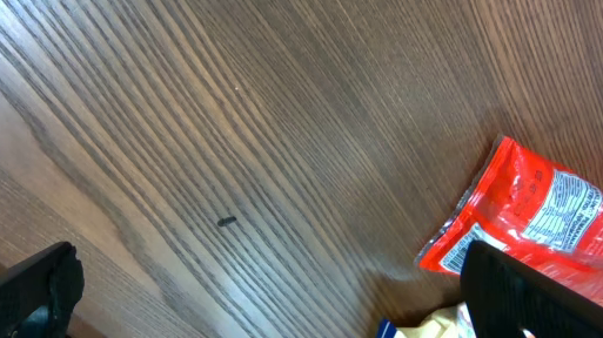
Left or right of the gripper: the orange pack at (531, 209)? right
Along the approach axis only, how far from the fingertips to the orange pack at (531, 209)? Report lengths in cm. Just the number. 12.1
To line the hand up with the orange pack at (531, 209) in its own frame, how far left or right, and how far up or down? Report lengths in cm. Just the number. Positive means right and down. [16.4, 7.9]
